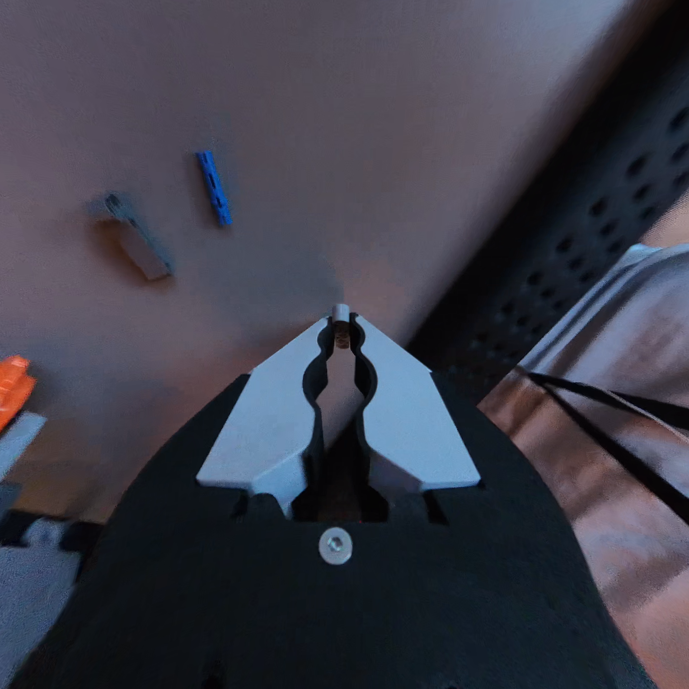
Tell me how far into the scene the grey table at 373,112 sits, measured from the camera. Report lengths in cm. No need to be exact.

About 11 cm from the camera.

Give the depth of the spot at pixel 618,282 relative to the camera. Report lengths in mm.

The camera is 268 mm from the spot at pixel 618,282.

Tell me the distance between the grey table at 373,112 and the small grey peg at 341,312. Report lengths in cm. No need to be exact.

That's roughly 8 cm.

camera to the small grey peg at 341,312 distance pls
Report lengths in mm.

The depth is 128 mm.

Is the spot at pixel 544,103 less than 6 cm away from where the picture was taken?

No

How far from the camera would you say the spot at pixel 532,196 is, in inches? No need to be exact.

It's about 6 in away.

